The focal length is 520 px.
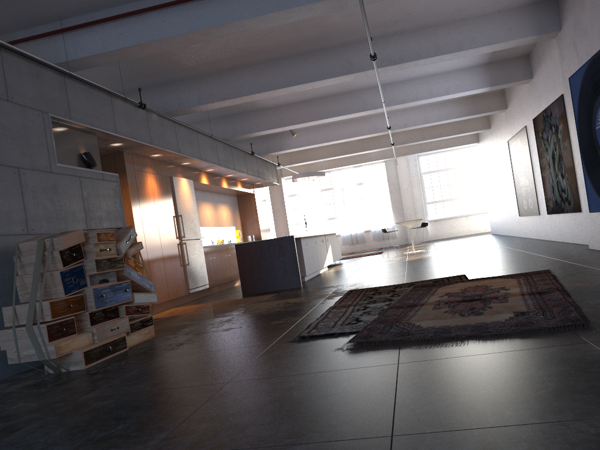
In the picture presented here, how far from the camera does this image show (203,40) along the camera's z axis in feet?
21.0

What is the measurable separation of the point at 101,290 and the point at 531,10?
7496mm

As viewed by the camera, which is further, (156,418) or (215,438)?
(156,418)

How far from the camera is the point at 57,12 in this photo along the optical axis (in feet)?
20.3

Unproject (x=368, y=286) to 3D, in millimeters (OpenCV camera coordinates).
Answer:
(703, 758, 7890)

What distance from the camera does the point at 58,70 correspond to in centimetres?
609

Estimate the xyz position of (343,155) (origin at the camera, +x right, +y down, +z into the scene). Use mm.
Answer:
(724, -2721, 17478)

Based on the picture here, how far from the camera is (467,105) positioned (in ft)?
45.8

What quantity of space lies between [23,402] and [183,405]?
1.52 metres

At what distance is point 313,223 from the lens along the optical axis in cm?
2332

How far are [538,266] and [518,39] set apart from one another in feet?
12.3

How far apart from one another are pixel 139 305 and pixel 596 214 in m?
6.58

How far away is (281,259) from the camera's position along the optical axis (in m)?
9.53

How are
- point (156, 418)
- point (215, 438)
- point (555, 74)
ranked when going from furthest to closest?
1. point (555, 74)
2. point (156, 418)
3. point (215, 438)

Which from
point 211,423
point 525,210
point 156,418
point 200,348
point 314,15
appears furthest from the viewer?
point 525,210

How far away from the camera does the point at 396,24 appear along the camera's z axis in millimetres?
8137

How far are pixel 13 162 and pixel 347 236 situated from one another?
1813 centimetres

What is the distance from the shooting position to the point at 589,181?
7854mm

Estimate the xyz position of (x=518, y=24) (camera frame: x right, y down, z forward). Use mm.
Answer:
(3105, -3351, 8222)

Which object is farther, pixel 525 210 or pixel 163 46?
pixel 525 210

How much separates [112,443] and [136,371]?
1.71m

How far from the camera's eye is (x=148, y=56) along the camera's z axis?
25.9 ft
